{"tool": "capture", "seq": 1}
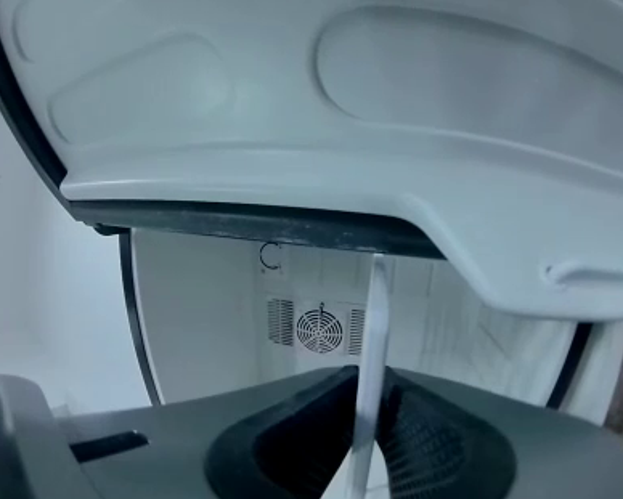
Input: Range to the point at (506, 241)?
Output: 0.055 m
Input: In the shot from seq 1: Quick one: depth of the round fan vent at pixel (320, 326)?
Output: 0.397 m
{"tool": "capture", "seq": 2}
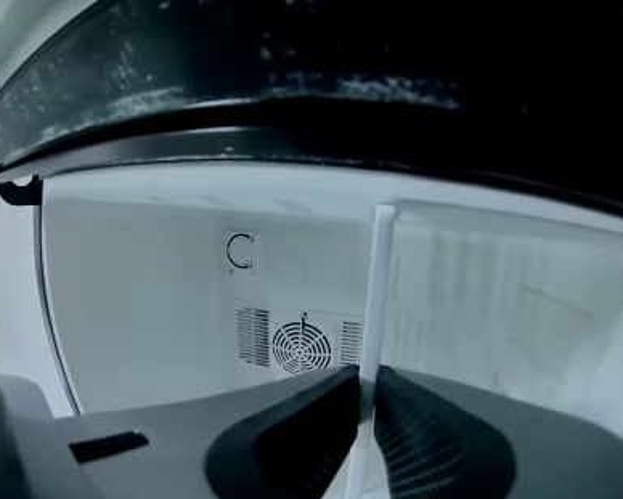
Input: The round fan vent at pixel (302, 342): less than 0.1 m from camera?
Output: No
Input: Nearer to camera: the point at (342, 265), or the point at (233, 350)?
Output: The point at (342, 265)
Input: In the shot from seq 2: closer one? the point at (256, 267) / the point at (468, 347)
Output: The point at (468, 347)
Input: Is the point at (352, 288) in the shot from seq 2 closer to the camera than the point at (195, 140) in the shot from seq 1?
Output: No
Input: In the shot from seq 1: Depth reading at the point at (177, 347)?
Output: 0.272 m
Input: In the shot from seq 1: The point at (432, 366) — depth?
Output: 0.338 m
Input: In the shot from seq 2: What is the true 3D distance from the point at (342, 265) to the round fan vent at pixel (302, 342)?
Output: 0.116 m
